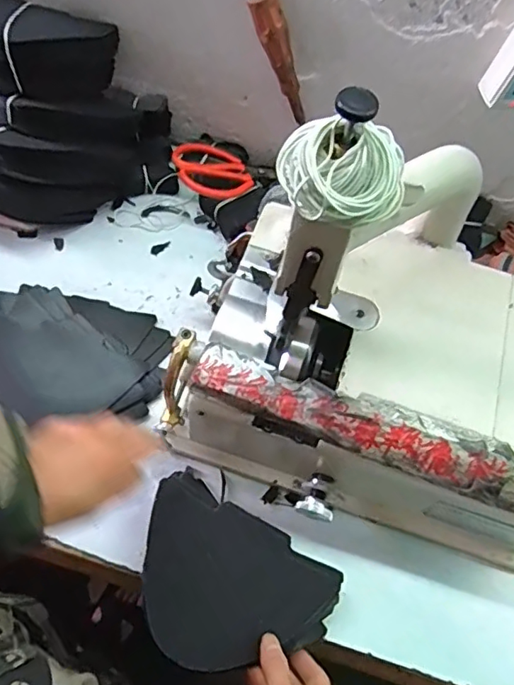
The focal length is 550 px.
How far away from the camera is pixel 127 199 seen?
2.331 feet

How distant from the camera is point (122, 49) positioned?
0.666 meters

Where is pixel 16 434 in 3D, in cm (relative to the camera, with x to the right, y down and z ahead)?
(-16.1, 6.1, 36.8)

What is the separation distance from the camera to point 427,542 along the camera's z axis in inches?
21.83

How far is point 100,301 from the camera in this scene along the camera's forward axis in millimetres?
645

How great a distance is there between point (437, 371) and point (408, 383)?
0.030 m

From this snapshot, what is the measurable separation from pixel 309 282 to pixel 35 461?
234 millimetres

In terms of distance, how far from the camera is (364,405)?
1.500ft

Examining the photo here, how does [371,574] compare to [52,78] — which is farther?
[52,78]

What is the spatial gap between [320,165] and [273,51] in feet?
1.086

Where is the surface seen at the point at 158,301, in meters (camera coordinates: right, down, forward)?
(-0.118, -0.050, 0.659)

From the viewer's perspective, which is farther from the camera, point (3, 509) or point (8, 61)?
point (8, 61)

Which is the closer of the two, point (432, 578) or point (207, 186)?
point (432, 578)

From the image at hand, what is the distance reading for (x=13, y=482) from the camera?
14.01 inches

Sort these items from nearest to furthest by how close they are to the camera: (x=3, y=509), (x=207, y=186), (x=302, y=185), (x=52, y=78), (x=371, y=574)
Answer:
(x=302, y=185) < (x=3, y=509) < (x=371, y=574) < (x=52, y=78) < (x=207, y=186)

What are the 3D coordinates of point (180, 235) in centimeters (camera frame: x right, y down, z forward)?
(-9.7, -13.6, 70.3)

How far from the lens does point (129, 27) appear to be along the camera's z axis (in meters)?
0.637

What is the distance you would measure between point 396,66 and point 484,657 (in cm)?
59.1

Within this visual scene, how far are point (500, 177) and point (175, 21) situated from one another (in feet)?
1.382

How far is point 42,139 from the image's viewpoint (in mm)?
607

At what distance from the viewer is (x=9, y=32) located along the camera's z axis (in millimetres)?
547

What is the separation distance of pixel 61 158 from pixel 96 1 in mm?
179

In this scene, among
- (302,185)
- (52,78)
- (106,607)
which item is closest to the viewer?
(302,185)
